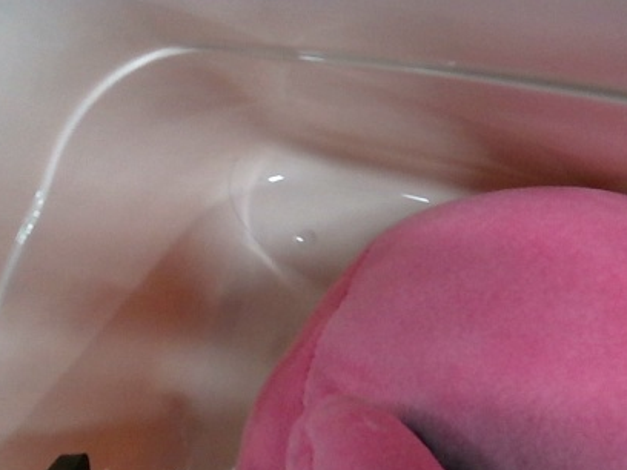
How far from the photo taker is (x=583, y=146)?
0.457 ft

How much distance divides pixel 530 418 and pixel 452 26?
7.5 centimetres

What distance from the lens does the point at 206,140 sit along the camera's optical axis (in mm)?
218

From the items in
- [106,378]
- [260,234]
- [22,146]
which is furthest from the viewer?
[260,234]

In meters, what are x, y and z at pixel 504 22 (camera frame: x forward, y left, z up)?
(0.095, -0.030, 0.034)

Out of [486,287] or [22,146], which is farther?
[22,146]

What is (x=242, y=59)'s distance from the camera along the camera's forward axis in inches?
6.10

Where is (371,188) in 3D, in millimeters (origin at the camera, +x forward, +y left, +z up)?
(233, -22, 18)

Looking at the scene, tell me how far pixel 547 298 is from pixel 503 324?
10 millimetres

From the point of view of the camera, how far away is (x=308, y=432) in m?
0.118

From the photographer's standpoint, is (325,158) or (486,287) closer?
(486,287)

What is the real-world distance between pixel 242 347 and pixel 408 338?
0.129 metres

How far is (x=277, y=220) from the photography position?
0.244m

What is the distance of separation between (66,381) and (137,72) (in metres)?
0.105

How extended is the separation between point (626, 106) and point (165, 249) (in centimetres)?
16.5

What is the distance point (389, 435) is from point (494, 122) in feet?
0.250

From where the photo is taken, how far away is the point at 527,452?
0.115 m

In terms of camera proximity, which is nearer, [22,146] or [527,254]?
[527,254]

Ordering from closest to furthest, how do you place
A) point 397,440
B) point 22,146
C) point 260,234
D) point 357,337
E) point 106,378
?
point 397,440 < point 357,337 < point 22,146 < point 106,378 < point 260,234

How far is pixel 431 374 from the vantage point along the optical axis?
4.86 inches

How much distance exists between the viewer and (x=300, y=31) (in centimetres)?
12.5

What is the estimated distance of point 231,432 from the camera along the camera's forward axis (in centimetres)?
24.4

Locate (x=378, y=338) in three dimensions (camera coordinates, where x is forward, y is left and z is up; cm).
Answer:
(13.0, -1.4, -2.3)
